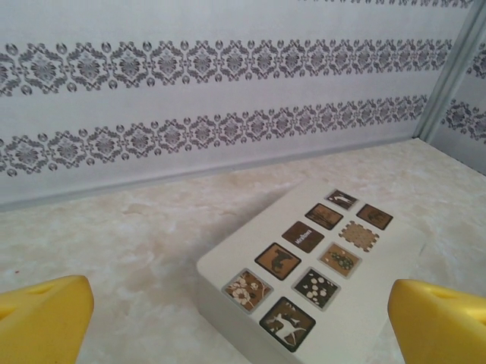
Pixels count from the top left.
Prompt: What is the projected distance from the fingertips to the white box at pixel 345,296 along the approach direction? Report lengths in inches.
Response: 5.9 inches.

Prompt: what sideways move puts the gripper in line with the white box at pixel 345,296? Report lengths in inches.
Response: Right 4.1 inches.

